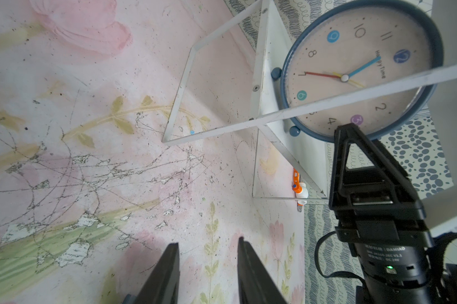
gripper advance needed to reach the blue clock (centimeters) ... 13
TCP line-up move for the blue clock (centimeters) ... right by 15, then up by 9
